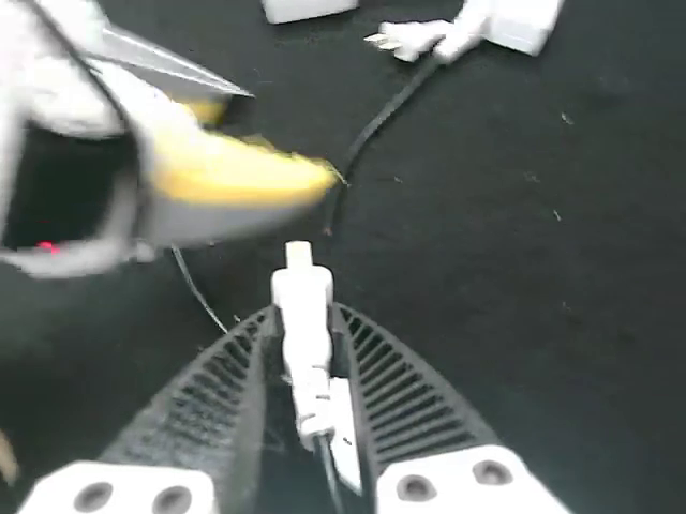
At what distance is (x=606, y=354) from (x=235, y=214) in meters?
0.159

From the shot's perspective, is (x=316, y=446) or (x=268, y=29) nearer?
(x=316, y=446)

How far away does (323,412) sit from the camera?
0.110m

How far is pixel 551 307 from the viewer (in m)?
0.203

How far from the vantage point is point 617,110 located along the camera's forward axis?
0.824 ft

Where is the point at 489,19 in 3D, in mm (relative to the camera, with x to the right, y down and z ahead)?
(83, -125, 265)

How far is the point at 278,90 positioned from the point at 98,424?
170 mm

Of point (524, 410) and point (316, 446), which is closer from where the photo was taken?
point (316, 446)

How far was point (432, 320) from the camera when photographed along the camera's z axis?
7.82 inches

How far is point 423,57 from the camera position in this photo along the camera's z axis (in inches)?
10.32

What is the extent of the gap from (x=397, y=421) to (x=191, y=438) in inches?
1.41

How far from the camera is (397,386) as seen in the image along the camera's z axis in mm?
96

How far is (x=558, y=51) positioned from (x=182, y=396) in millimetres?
270

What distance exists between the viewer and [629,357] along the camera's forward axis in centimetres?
19.4

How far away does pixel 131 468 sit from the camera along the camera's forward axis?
7.4 centimetres

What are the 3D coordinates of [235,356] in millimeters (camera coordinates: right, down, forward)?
(-22, 23, 105)

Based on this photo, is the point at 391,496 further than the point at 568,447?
No

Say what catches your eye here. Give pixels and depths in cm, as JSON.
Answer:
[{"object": "white plug", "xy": [301, 283], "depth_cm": 12.9}]
